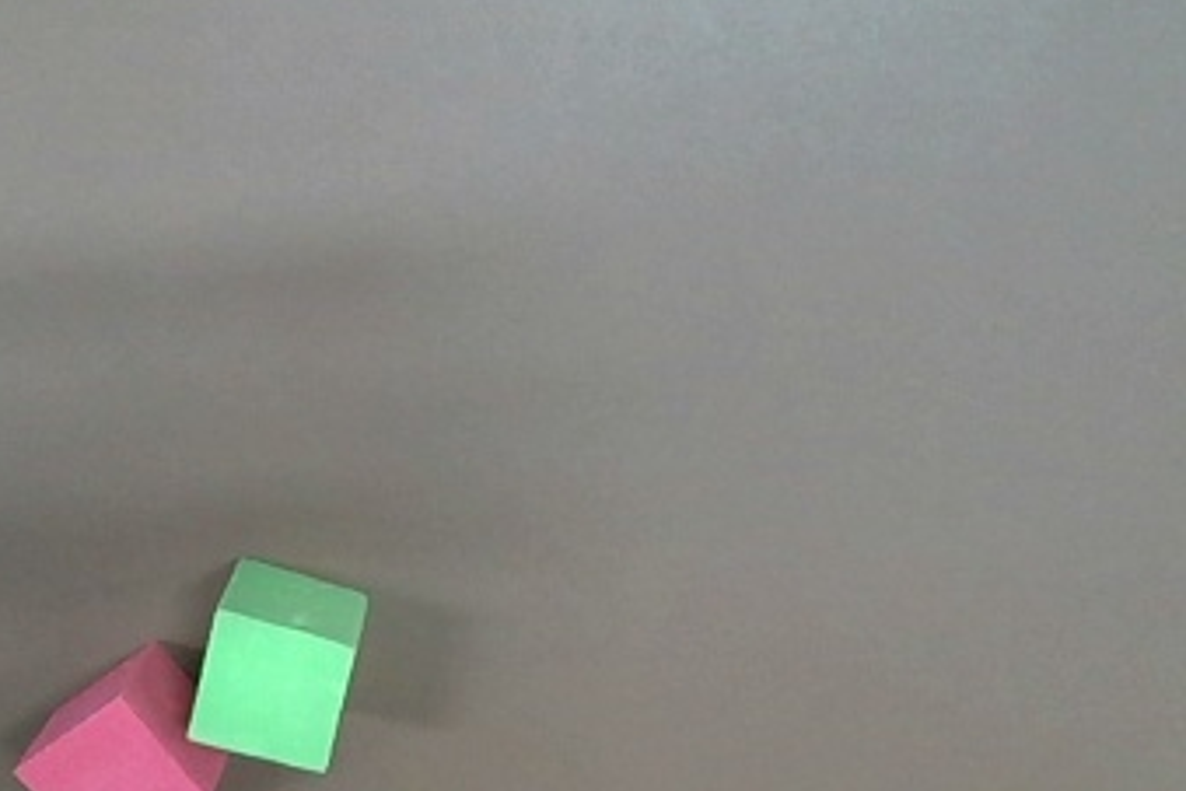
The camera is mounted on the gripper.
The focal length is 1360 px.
Q1. Using the usual image convention with the origin at the top-left corner, which has a greater row index: the pink matte cube at (120, 771) or the green cube at (281, 642)?
A1. the pink matte cube

Q2. After applying np.flipud to the image, which would appear higher, the green cube at (281, 642) or the pink matte cube at (120, 771)?
A2. the pink matte cube

Q3. Which side of the green cube at (281, 642) would you tap to send it away from the middle of the picture, left or right?
A3. right

